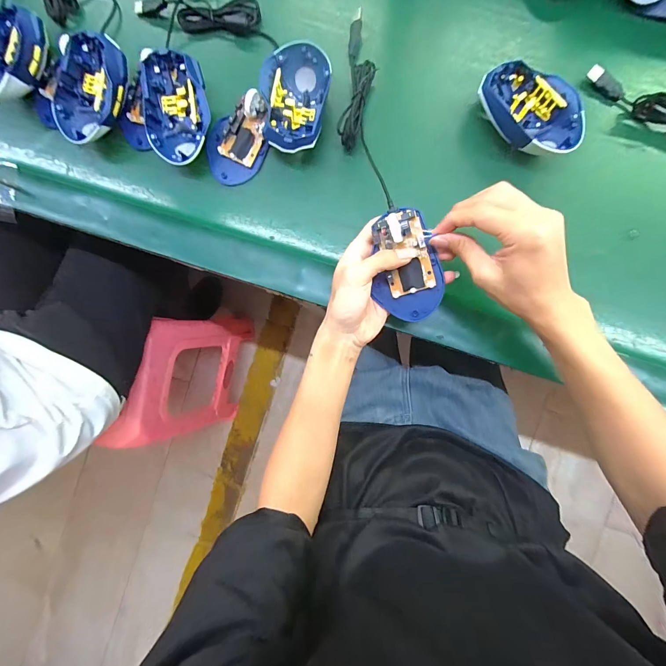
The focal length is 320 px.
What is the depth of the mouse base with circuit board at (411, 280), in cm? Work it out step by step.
Edge pixels: (409, 208), (407, 322)
Physical span ≈ 11.6 cm
Apparent span = √((409 - 407)² + (322 - 208)²) = 114 px
Distance = focal length · physical span / apparent span = 320 · 11.6 / 114 = 32.6 cm
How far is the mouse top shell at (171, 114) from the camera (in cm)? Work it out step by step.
Edge pixels: (170, 48), (180, 166)
Physical span ≈ 13.8 cm
Apparent span = √((180 - 170)² + (166 - 48)²) = 118 px
Distance = focal length · physical span / apparent span = 320 · 13.8 / 118 = 37.4 cm
